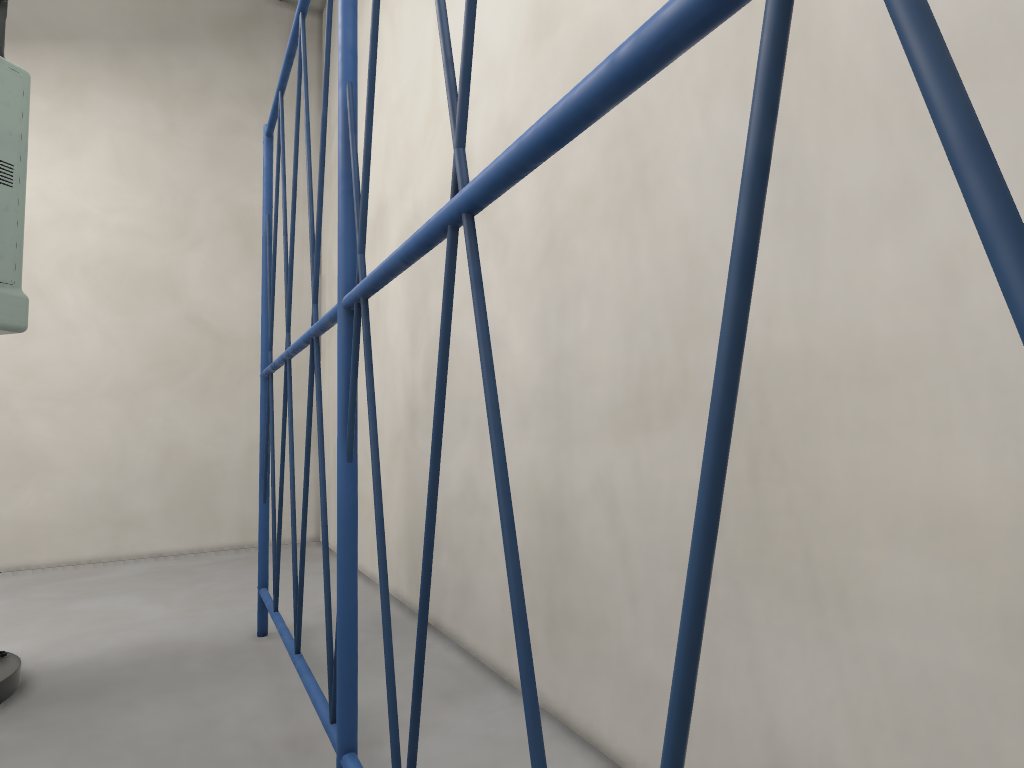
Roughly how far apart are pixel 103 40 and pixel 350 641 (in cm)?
335.6

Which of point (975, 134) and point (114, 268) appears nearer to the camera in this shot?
point (975, 134)

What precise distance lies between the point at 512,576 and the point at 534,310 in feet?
2.932

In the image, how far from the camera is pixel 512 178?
1.358 feet

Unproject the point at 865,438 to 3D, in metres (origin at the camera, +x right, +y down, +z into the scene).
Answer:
(0.368, 0.057, 0.634)

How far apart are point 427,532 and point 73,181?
315.2 centimetres

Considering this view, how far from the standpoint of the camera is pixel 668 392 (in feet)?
2.937

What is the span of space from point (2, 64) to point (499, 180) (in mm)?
1528

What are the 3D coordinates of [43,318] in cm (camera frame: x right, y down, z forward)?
(-207.5, -29.0, 269.8)

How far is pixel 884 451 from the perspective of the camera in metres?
0.617

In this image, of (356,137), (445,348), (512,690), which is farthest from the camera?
(512,690)

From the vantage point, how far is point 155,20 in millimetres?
3006

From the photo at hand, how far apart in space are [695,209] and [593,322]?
276 mm

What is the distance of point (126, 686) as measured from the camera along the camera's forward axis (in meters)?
1.341

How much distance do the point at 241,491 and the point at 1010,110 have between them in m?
3.148

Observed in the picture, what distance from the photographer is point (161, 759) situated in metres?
1.030

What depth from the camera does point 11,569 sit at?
8.451 feet

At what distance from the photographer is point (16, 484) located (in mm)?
2606

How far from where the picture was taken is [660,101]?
3.028ft

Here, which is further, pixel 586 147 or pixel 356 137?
pixel 586 147

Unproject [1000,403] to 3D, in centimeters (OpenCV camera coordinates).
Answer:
(42.5, 1.7, 52.9)

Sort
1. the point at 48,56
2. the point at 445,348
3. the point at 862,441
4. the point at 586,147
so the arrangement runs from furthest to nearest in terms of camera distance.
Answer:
the point at 48,56
the point at 586,147
the point at 862,441
the point at 445,348
